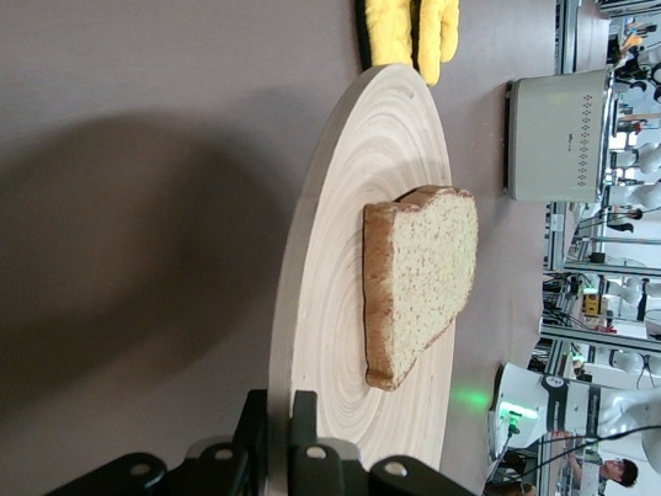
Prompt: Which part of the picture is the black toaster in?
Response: The toaster is white, at upper right.

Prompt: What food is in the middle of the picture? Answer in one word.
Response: Bread

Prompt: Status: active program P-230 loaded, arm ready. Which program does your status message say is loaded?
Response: The loaded program is P-230.

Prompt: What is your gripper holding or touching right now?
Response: My gripper is holding the edge of the round wooden plate.

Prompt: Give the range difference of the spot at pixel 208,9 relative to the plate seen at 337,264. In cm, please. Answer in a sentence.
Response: Along the viewing axis, the spot at pixel 208,9 lies beyond the plate seen at 337,264 by 7.5cm.

